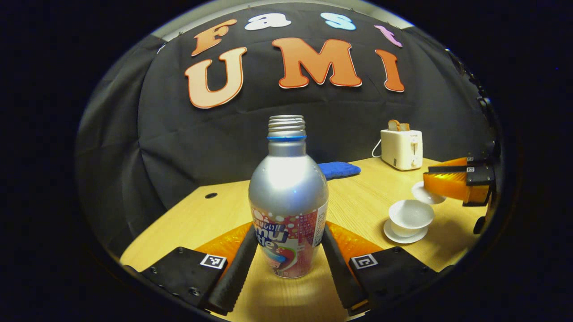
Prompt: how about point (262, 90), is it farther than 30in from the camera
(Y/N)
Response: N.

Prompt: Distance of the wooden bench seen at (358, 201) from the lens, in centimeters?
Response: About 31.2cm from the camera.

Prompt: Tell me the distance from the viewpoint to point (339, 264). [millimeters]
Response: The depth is 67mm.

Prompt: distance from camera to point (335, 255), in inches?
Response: Approximately 3.1in.

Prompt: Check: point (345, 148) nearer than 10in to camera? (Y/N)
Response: N.

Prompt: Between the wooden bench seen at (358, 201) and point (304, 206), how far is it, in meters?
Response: About 0.292m apart.

